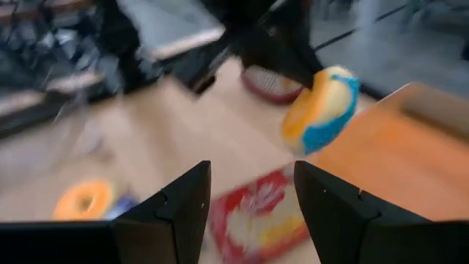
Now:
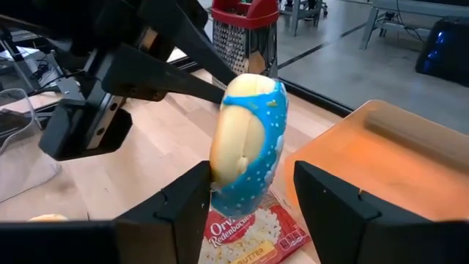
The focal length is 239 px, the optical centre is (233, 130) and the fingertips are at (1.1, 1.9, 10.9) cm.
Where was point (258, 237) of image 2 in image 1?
[286, 214]
